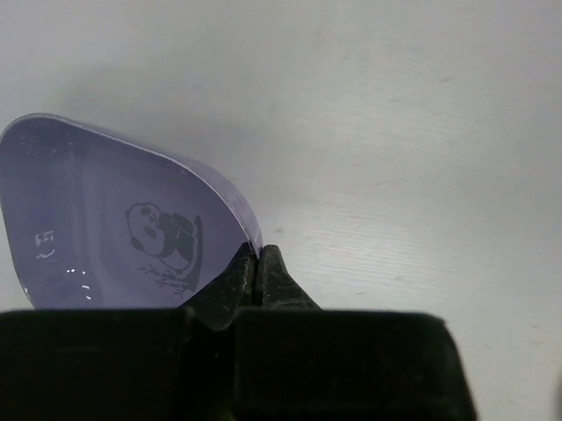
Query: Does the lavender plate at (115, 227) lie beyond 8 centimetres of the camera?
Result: Yep
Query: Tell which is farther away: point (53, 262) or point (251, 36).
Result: Point (251, 36)
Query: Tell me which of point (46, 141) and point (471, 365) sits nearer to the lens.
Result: Point (46, 141)
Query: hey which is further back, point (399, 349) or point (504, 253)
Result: Point (504, 253)
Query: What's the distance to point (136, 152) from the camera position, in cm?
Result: Approx. 14.8 centimetres
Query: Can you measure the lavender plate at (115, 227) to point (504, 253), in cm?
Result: Approx. 25.6 centimetres
